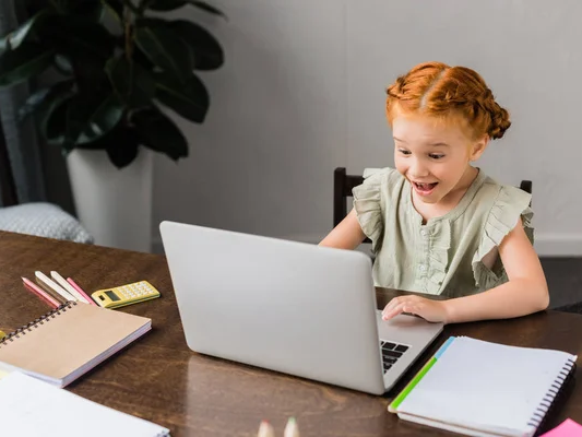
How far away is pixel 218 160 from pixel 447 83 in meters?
2.23

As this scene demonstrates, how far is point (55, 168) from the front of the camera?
3.65 metres

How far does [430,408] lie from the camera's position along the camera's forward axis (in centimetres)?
108

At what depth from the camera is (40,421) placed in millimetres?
1095

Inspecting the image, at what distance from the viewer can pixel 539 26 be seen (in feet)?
10.6

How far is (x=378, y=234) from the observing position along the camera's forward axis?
5.49 feet

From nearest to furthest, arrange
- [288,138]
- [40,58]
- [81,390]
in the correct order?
[81,390], [40,58], [288,138]

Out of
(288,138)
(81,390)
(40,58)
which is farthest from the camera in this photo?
(288,138)

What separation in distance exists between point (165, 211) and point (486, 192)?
2.30 metres

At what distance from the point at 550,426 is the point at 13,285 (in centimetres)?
97

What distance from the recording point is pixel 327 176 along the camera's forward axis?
3.52 m

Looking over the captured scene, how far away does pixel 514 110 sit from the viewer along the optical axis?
10.9ft

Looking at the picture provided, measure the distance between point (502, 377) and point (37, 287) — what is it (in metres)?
0.83

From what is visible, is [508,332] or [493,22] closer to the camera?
[508,332]

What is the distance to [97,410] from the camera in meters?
1.12

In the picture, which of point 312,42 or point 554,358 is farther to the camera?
point 312,42

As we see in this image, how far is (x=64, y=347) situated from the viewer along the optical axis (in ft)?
4.20

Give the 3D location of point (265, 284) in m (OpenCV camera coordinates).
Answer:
(-0.03, 0.09, 1.13)

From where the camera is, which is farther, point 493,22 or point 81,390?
point 493,22

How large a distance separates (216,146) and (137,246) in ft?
1.75

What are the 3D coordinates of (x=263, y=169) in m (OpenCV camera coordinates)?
(-0.11, -0.20, 3.55)

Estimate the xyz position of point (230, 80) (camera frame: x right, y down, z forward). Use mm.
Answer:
(-243, -558, 3449)

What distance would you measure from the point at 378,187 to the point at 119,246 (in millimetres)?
1861
